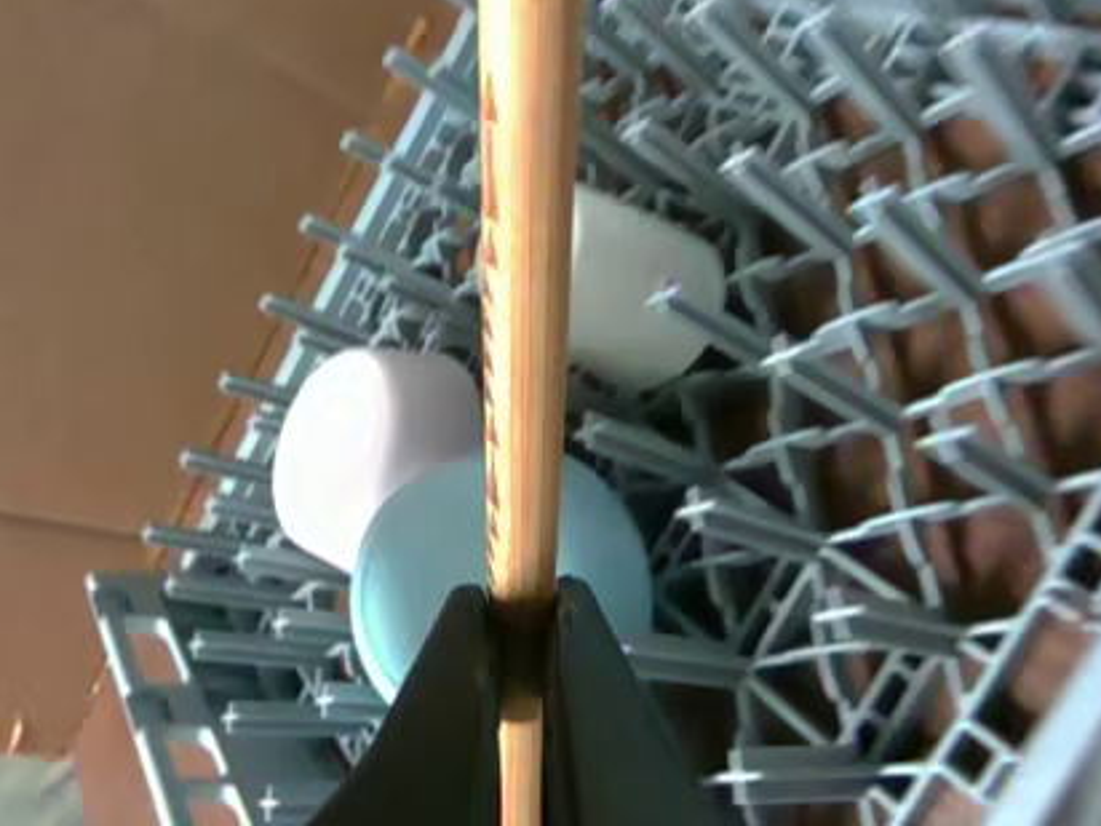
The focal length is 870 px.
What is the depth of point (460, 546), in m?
0.32
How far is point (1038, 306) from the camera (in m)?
0.29
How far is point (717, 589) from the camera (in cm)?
32.8
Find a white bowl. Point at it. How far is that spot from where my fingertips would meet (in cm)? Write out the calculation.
Where the fingertips would meet: pixel (500, 659), depth ≈ 9.5 cm
White bowl: pixel (383, 421), depth ≈ 38.7 cm
Forward = object depth − fingertip depth = 38.7 − 9.5 = 29.2 cm
Right of the fingertips ≈ -5.3 cm
Down from the fingertips ≈ 0.1 cm
Straight-line distance = √(forward² + right² + down²) = √(29.2² + (-5.3)² + 0.1²) = 29.7 cm
